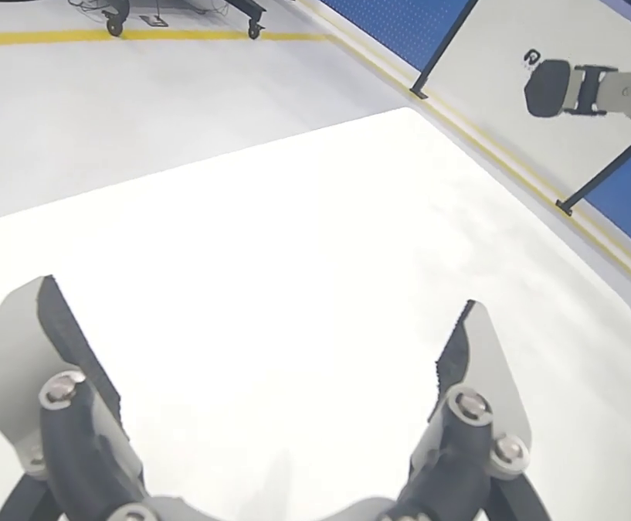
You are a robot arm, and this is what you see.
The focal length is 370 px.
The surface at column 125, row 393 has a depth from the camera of 0.7 ft.
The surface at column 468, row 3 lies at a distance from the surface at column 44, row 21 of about 8.7 ft.
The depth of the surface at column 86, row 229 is 0.9 ft.
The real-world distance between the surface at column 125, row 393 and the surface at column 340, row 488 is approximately 0.5 ft.
